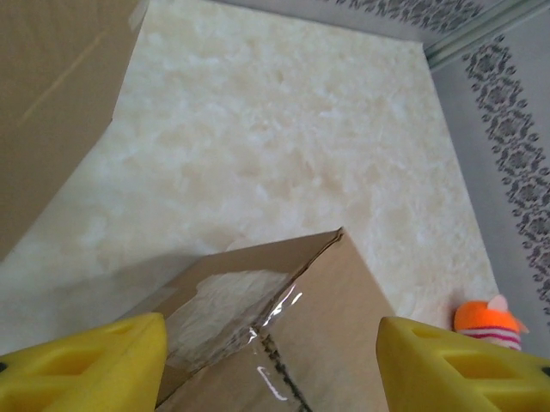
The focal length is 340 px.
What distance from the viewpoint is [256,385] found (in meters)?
0.118

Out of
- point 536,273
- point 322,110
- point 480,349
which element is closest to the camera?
point 480,349

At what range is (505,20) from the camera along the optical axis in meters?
0.547

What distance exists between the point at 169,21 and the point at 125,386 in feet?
1.125

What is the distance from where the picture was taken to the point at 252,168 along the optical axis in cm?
34.5

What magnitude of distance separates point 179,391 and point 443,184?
0.560m

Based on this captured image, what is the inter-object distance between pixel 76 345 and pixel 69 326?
0.193 meters

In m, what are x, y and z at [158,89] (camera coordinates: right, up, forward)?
(-0.100, 0.108, 0.305)

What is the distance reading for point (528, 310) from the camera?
60.7cm

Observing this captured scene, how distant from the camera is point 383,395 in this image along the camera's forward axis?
0.512 ft

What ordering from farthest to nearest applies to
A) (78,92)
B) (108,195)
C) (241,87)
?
1. (241,87)
2. (108,195)
3. (78,92)

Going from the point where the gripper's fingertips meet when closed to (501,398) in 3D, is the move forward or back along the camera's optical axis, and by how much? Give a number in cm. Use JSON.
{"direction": "back", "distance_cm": 3.5}

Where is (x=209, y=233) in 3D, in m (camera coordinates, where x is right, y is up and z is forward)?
(-0.054, -0.022, 0.304)

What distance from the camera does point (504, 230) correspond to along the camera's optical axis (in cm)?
61.5

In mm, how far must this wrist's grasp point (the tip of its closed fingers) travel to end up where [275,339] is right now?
36

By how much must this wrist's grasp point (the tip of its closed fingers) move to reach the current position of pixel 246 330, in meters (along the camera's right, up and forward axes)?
(-0.009, -0.009, 0.027)

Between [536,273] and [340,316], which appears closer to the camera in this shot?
[340,316]

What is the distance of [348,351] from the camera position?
0.146 metres

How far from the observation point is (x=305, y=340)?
13.4 cm

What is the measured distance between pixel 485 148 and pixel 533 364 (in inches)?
26.23

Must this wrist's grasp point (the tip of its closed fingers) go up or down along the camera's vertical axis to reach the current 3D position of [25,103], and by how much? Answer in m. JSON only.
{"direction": "up", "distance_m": 0.064}

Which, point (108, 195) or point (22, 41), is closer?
point (22, 41)

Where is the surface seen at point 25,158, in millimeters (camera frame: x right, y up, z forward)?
(-91, 19, 125)

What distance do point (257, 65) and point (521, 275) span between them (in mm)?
594

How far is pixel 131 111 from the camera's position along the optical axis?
0.286 meters

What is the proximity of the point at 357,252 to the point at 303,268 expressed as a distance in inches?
1.29

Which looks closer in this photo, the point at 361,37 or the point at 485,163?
the point at 361,37
